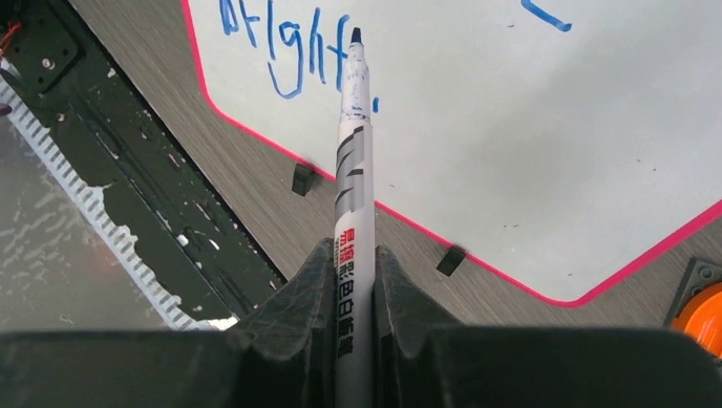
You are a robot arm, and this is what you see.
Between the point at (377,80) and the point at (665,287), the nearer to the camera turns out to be the point at (377,80).
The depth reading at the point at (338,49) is 27 centimetres.
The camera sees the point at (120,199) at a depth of 45 centimetres.
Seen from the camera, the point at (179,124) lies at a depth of 43 centimetres.
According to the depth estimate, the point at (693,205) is 22 centimetres from the camera.
